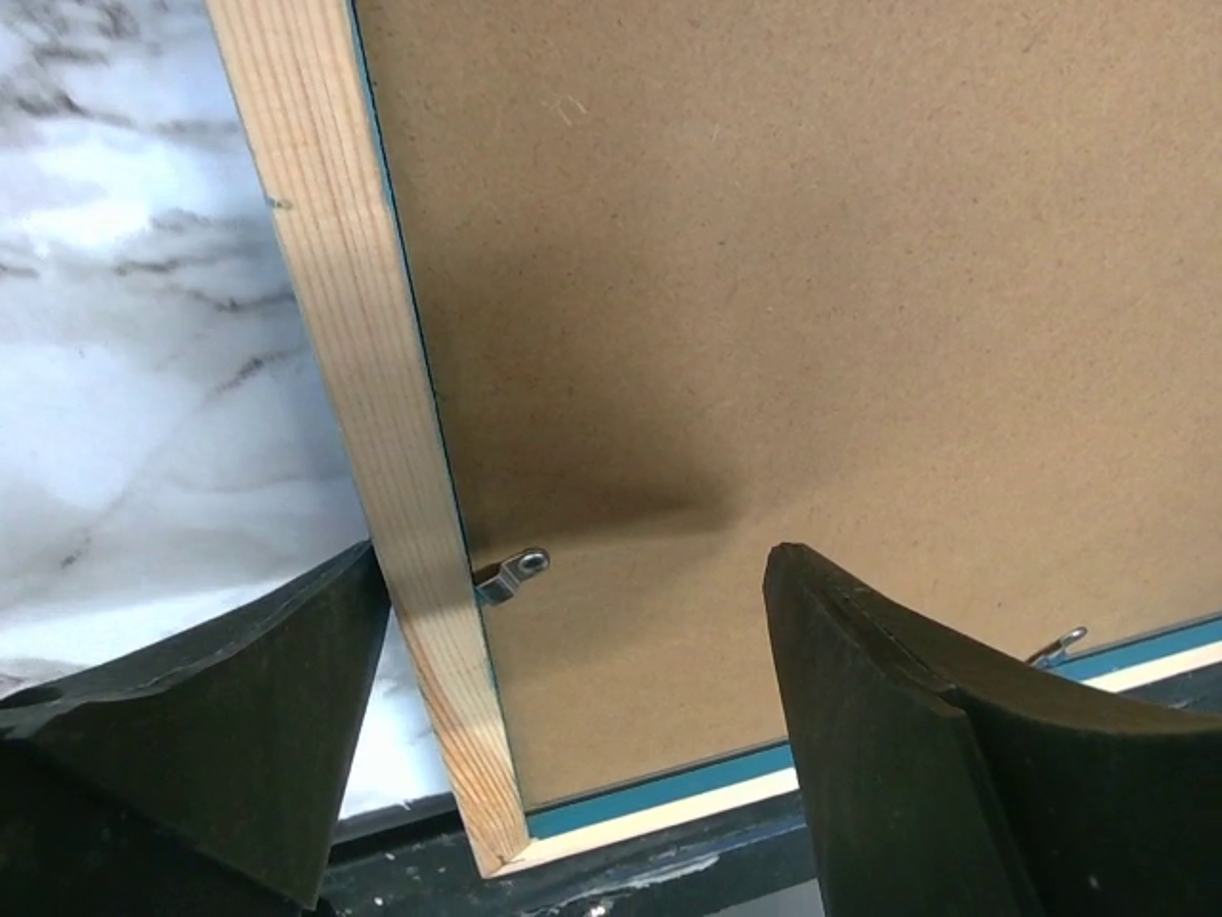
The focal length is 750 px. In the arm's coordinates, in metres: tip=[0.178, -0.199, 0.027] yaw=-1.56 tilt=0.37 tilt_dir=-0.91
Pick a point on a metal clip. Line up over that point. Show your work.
Metal clip: pixel (499, 581)
Going straight down, the gripper lands at: (571, 530)
Offset right in the picture: about -0.017 m
Offset up in the picture: about -0.009 m
Picture right, in the arm's axes = (cos(yaw), sin(yaw)) = (cos(-1.56), sin(-1.56)) = (0.011, -1.000)
Picture up, in the arm's axes = (-sin(yaw), cos(yaw)) = (1.000, 0.011)
Move = offset right * picture right + offset up * picture up = -0.017 * (0.011, -1.000) + (-0.009) * (1.000, 0.011) = (-0.009, 0.017) m
New position = tip + move = (0.178, -0.199) + (-0.009, 0.017) = (0.169, -0.182) m
Distance to move = sqrt((-0.009)^2 + 0.017^2) = 0.019 m
Lined up before moving (within 0.02 m)? 0.019 < 0.02, so yes
